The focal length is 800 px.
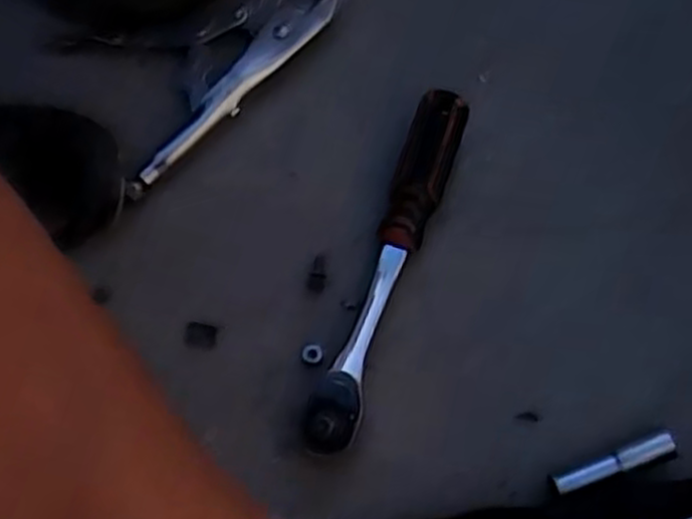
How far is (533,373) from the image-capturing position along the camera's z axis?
507mm

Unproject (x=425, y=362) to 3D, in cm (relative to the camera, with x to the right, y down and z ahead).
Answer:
(5.1, 6.6, 51.3)

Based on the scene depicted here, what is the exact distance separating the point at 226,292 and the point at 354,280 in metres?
0.085

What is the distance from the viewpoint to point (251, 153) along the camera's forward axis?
1.854 ft

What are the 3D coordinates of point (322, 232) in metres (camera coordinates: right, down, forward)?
(-0.015, -0.018, 0.544)

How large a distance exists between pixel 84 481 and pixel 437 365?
0.328 m

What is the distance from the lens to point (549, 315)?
0.514 metres

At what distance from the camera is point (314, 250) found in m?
0.540

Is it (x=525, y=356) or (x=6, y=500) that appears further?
(x=525, y=356)

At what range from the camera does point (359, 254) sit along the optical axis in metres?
0.540

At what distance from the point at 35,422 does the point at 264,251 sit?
1.119 feet

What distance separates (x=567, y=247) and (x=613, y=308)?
0.049 metres

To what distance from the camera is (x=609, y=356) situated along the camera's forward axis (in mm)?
505

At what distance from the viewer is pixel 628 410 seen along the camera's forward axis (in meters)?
0.493

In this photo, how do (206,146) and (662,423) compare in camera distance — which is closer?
(662,423)

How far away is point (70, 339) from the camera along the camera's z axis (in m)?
0.209

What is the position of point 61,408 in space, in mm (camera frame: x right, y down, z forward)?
(-72, 38, 207)

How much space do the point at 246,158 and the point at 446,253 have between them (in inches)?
6.13

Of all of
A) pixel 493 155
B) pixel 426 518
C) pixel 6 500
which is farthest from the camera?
pixel 493 155

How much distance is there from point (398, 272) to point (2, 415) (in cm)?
34.6

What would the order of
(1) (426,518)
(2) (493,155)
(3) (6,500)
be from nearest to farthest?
1. (3) (6,500)
2. (1) (426,518)
3. (2) (493,155)

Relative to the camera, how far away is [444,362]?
51.1cm
